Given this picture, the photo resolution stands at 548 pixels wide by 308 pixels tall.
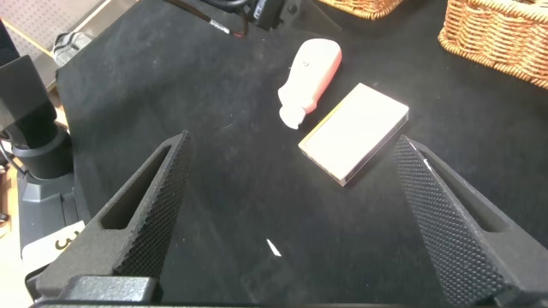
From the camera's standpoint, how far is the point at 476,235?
78mm

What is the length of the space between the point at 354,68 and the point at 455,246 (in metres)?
0.28

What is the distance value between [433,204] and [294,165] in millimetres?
207

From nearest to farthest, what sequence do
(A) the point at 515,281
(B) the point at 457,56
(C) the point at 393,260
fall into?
(A) the point at 515,281, (C) the point at 393,260, (B) the point at 457,56

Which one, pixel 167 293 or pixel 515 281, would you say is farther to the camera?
pixel 167 293

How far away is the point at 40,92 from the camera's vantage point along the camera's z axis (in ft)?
1.37

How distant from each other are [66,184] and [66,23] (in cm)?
235.6

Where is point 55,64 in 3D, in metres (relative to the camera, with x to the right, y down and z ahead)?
(-1.719, -0.733, 2.180)

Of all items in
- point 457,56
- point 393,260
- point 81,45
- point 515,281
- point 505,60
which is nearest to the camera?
point 515,281

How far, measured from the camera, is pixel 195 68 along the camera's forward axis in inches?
17.79

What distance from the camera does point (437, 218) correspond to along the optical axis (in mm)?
95

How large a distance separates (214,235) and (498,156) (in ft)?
0.90

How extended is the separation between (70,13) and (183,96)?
2.48m

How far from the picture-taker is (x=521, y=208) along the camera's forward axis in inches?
8.11

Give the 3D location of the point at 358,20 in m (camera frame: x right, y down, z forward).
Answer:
(0.113, -0.179, 0.362)

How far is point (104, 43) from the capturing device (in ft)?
2.09

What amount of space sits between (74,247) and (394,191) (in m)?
0.24

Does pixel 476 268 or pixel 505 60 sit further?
pixel 505 60

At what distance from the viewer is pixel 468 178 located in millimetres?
229

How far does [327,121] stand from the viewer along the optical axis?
29.1cm

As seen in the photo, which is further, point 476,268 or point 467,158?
point 467,158

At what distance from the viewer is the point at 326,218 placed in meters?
0.26

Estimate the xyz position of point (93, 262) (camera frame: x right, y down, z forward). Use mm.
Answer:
(-46, 27, 72)
